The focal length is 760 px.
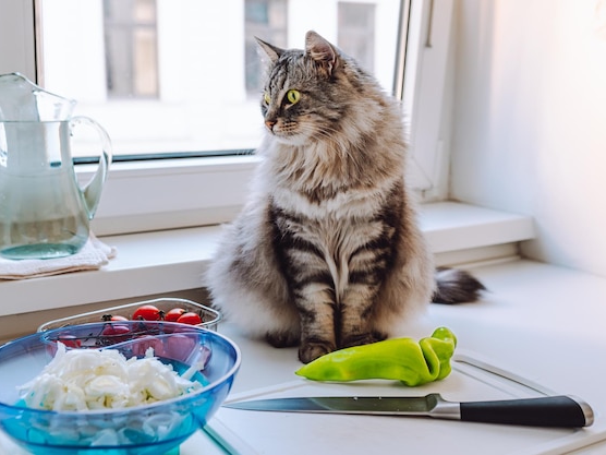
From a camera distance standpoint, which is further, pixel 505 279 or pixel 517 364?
pixel 505 279

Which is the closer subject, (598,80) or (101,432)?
(101,432)

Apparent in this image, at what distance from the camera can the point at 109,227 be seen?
1.54m

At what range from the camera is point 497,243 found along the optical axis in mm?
1785

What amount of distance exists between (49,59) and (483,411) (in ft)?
3.38

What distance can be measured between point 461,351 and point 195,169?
70 cm

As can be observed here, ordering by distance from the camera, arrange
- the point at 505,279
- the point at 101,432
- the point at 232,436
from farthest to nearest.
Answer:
the point at 505,279
the point at 232,436
the point at 101,432

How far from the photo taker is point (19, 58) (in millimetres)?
1347

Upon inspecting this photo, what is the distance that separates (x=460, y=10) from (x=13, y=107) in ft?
3.76

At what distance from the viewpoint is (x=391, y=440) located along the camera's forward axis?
93cm

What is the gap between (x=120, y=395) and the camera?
80 centimetres

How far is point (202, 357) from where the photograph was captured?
0.96 metres

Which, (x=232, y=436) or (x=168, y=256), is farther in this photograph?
(x=168, y=256)

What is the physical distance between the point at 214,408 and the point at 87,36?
0.92 m

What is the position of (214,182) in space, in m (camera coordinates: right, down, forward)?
(-0.19, -0.10, 1.64)

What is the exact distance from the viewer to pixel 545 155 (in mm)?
1735

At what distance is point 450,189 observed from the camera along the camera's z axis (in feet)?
6.62

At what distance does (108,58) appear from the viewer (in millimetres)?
1509

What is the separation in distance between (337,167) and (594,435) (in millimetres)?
523

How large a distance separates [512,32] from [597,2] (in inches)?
9.3

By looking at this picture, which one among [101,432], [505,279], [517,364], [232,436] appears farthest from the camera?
[505,279]

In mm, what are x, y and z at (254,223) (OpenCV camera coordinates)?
(-82, -7, 1276)

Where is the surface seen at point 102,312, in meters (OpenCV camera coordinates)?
(-0.31, 0.13, 1.18)
